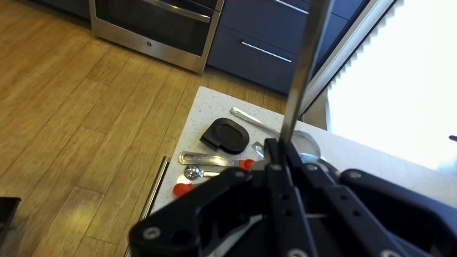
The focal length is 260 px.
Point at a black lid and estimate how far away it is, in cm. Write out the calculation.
Location: (228, 135)
Endpoints: (209, 126), (245, 148)
Size in the image = sqrt((245 - 209)^2 + (148 - 126)^2) = 42 px
Real size ≈ 6.3 cm
Distance = focal length * real size / size in the image = 260 * 6.3 / 42 = 39.0 cm
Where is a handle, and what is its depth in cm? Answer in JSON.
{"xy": [304, 67], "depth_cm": 11.9}
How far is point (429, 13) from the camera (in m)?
1.005
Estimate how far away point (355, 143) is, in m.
0.498
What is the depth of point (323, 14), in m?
0.101
